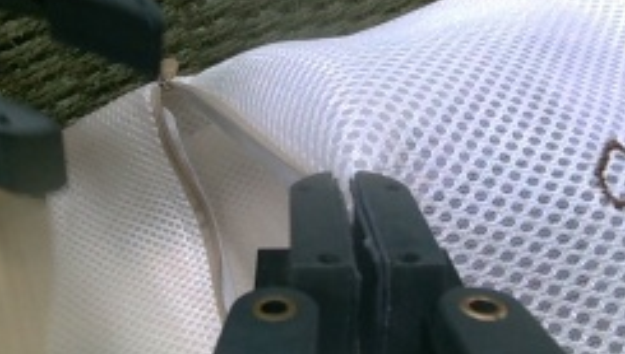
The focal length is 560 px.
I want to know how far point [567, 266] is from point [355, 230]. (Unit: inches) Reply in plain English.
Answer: The straight-line distance between point [567, 266] and point [355, 230] is 2.5 inches.
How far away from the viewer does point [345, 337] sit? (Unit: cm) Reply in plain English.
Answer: From the lens, point [345, 337] is about 7.8 centimetres away.
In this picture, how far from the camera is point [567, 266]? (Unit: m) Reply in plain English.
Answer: The distance from the camera to point [567, 266] is 0.130 metres.
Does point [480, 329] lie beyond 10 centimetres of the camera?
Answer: No.
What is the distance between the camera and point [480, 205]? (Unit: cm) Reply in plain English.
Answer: Along the camera's viewing axis, point [480, 205] is 14.0 centimetres out.
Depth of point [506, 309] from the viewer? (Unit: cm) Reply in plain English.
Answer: Seen from the camera, point [506, 309] lies at a depth of 7.0 centimetres.
